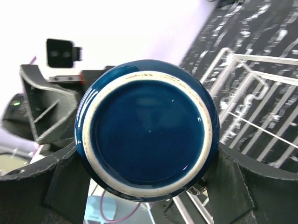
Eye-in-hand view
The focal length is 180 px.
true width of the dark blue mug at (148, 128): 0.08 m
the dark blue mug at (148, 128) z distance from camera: 0.10 m
